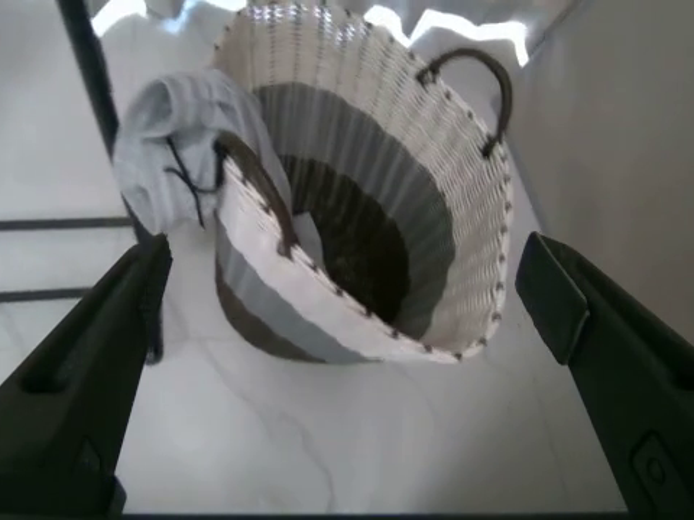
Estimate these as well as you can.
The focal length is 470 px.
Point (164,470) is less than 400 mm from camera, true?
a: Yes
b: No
b
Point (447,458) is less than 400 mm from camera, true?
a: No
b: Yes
a
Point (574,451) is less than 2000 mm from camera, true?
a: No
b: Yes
b
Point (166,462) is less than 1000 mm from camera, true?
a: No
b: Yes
b
